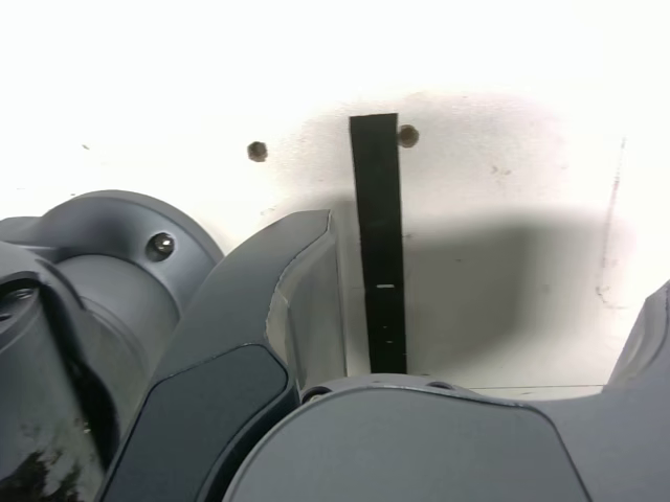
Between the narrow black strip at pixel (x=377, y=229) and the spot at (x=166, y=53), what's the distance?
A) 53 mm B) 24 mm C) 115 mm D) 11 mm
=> C
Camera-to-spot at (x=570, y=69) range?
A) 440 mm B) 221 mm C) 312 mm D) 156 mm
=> D
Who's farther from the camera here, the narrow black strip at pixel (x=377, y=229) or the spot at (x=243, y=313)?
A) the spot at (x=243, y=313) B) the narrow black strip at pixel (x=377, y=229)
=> B
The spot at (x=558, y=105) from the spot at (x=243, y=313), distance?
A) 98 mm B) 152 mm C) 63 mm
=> B
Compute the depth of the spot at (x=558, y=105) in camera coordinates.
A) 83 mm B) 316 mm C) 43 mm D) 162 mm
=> D
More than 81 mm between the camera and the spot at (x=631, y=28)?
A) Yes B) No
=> A
